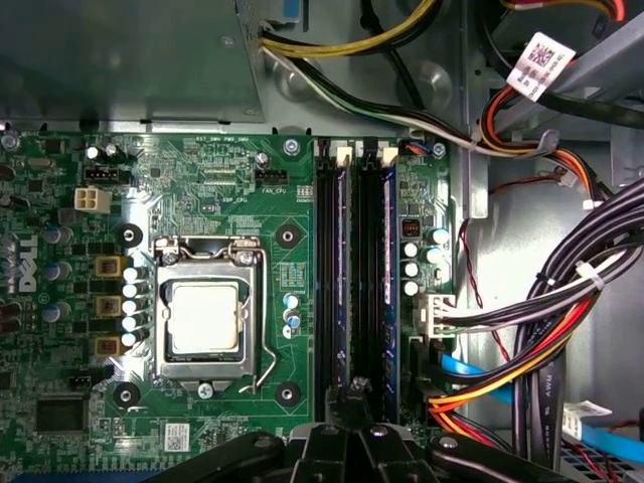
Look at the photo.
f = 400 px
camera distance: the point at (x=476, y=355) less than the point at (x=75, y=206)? No
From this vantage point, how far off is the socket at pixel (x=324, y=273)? 188 mm
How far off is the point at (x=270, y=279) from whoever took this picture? 190 mm
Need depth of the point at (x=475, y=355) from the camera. 203 mm
